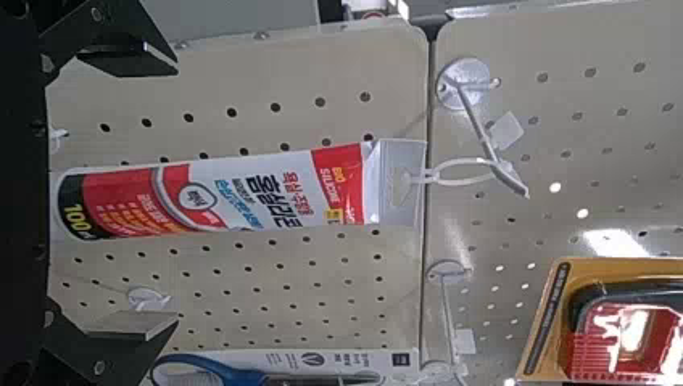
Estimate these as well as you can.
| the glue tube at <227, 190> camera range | 14.4 cm |
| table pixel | Not in frame |
